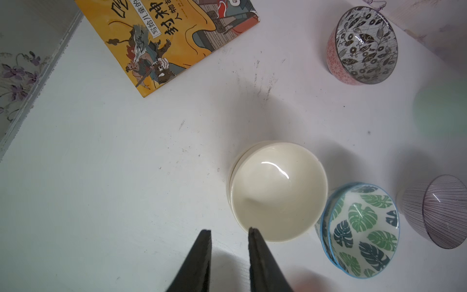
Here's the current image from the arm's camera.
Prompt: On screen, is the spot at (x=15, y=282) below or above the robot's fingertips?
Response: below

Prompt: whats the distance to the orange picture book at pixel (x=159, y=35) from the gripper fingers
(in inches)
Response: about 10.7 inches

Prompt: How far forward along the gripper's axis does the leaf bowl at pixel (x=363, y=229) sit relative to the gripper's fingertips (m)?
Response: about 0.117 metres

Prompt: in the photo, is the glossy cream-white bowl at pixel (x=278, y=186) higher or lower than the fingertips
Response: higher

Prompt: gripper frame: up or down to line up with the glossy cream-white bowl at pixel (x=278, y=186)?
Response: down

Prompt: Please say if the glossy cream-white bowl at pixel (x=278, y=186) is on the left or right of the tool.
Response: right

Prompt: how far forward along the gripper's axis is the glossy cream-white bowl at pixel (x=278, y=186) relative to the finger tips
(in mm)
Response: about 127 millimetres

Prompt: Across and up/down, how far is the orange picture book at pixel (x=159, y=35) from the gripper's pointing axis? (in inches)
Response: left 4.2 inches, up 4.4 inches

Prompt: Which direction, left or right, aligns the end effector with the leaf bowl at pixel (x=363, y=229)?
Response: right

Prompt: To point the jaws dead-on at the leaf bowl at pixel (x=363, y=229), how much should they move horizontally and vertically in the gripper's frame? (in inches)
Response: right 8.6 inches, down 5.9 inches

